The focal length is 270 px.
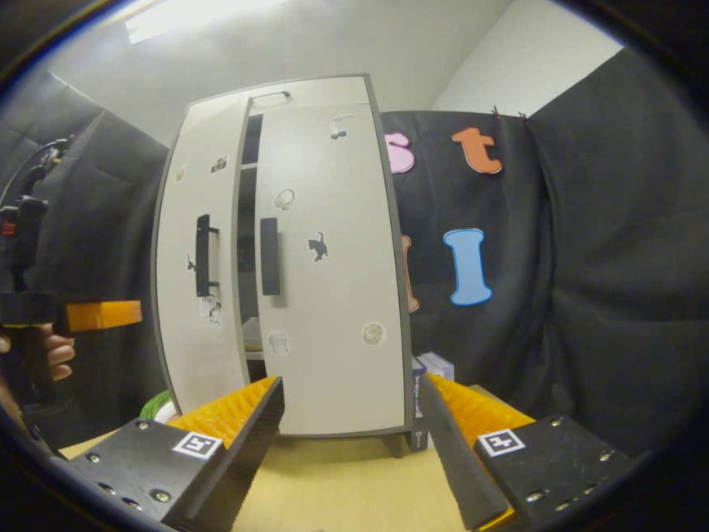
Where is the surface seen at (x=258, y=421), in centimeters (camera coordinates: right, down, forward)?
(-4.3, 8.0, 9.3)

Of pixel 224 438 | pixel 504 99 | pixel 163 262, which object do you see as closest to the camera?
pixel 224 438

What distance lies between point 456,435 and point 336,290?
1.230 ft

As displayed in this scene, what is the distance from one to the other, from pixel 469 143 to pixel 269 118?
0.866m

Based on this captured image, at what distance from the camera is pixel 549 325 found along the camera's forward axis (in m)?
0.850

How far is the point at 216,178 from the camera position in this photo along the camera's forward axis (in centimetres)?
46.7

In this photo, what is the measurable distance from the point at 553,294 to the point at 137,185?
72.93 inches

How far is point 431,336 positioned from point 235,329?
0.712 m

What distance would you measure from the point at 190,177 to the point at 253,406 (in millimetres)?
580

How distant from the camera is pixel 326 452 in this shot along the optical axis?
469 millimetres

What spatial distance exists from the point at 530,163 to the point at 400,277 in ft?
3.303

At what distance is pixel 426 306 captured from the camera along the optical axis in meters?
0.907

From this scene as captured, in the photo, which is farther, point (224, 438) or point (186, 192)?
point (186, 192)

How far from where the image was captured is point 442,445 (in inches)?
3.46

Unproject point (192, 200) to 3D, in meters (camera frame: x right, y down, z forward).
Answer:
(-0.343, -0.159, 0.464)

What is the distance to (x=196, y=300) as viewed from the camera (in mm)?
429

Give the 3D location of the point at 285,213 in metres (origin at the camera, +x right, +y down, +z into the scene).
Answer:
(-0.128, -0.112, 0.466)

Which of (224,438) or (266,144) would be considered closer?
(224,438)

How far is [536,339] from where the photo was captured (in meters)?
0.863

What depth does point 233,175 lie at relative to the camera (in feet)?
1.505

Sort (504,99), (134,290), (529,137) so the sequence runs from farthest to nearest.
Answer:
1. (504,99)
2. (529,137)
3. (134,290)

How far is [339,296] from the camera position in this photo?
44.4cm

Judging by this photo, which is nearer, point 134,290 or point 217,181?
point 217,181
